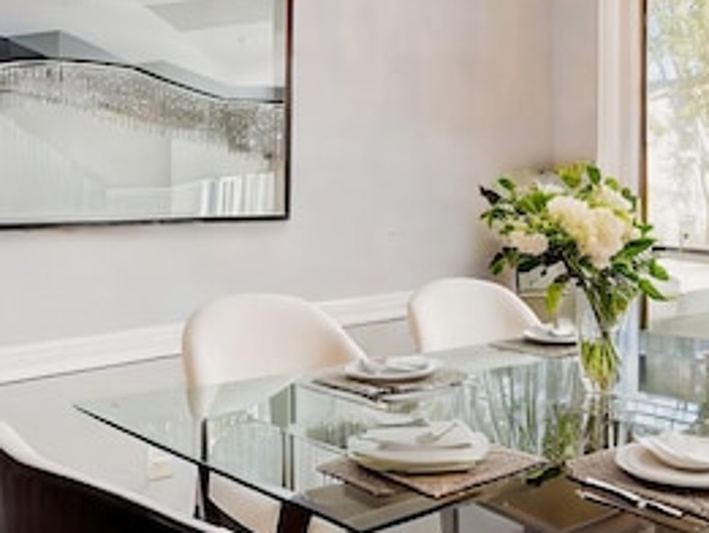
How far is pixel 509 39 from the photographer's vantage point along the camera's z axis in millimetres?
3634

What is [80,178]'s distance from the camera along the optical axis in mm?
2547

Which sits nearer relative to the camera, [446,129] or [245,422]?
[245,422]

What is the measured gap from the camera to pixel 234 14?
9.22 ft

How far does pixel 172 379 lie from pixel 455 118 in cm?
152

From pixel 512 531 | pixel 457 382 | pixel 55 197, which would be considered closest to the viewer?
pixel 512 531

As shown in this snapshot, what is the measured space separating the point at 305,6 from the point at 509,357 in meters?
1.45

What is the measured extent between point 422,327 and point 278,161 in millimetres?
782

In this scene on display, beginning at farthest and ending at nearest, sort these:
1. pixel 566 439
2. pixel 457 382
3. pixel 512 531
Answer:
pixel 457 382
pixel 566 439
pixel 512 531

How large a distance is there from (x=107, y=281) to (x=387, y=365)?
38.6 inches

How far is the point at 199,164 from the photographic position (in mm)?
2776

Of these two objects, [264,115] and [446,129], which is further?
[446,129]

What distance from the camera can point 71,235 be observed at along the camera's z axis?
2.58 meters

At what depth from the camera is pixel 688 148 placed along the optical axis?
345 cm

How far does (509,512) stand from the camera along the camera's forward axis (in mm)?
1315

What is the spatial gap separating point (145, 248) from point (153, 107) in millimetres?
431

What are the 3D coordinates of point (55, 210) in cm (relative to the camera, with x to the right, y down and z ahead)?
(-83, -16, 251)

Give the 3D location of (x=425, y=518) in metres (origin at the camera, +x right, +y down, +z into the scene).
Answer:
(0.11, 0.37, 1.32)

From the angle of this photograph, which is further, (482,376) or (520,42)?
(520,42)

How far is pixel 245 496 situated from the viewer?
2.12m

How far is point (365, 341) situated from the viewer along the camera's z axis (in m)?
3.27

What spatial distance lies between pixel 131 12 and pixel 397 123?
111 centimetres

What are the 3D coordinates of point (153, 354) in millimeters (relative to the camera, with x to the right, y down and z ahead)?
(-601, 260, 2741)
